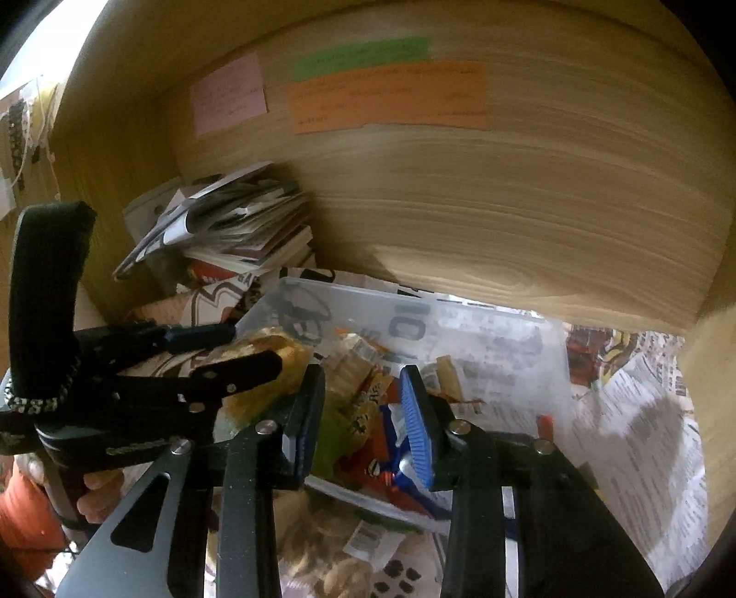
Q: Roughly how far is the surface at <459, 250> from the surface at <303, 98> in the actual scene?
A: They're about 234 mm apart.
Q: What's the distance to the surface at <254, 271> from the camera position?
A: It's roughly 266 mm from the lens.
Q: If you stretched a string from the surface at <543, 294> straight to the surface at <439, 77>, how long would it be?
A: Best guess: 242 mm.
